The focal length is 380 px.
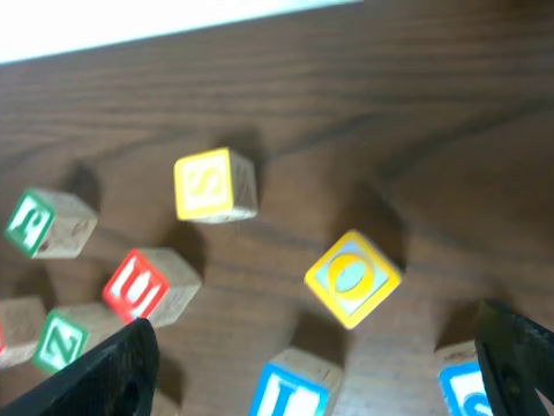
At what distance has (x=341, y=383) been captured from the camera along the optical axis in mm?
174

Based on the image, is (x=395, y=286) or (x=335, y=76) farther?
(x=335, y=76)

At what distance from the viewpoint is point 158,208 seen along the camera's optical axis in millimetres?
228

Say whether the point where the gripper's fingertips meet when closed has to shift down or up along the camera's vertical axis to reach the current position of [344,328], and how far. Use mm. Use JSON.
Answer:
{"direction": "down", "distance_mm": 24}

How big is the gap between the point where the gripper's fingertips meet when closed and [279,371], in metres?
0.073

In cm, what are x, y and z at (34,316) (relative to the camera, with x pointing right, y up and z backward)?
(-14.8, -6.6, -23.9)

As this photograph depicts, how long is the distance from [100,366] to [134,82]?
0.215 metres

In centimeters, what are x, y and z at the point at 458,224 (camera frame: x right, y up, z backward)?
(8.4, -0.8, -16.7)

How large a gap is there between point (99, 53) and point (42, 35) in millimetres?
37

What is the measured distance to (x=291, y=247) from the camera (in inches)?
7.68

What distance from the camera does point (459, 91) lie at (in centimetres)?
17.4

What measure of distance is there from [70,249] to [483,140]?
0.239m

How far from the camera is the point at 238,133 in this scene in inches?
8.48

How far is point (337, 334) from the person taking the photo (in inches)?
7.12

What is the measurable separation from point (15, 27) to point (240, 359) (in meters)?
0.253

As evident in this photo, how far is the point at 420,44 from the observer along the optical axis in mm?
184

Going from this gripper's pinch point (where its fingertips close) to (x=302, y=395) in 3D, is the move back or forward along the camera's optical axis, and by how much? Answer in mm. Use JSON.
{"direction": "forward", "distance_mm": 58}

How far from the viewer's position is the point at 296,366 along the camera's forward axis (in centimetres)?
16.4

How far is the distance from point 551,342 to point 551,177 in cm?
12.0

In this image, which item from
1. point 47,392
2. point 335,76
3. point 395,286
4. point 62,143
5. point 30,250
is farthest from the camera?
point 62,143

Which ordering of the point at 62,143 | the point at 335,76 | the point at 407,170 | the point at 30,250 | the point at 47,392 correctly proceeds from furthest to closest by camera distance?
the point at 62,143 > the point at 30,250 > the point at 335,76 > the point at 407,170 > the point at 47,392

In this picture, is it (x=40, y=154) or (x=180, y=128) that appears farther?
(x=40, y=154)

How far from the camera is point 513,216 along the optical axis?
15.9 centimetres

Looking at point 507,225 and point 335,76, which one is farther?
point 335,76

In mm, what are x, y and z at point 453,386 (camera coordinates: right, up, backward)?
(65, -66, -133)

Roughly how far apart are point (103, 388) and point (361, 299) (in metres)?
0.100

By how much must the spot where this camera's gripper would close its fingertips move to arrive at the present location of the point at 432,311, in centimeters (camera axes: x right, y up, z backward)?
(6.4, -1.3, -7.2)
